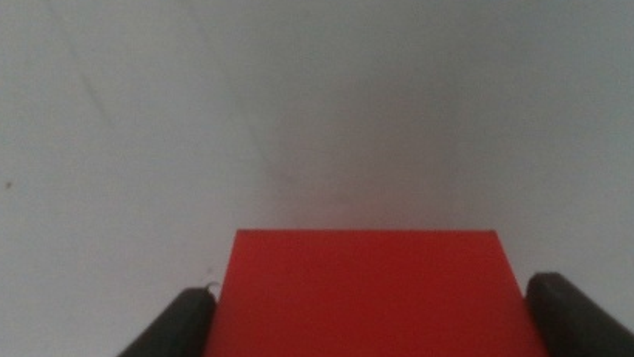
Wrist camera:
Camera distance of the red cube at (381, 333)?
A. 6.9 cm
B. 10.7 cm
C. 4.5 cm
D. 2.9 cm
B.
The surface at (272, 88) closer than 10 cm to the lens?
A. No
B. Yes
A.
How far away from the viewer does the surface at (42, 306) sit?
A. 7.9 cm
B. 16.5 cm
B.
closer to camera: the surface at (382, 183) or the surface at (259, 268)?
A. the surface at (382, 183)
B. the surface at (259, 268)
B.
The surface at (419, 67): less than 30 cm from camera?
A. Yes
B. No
A.
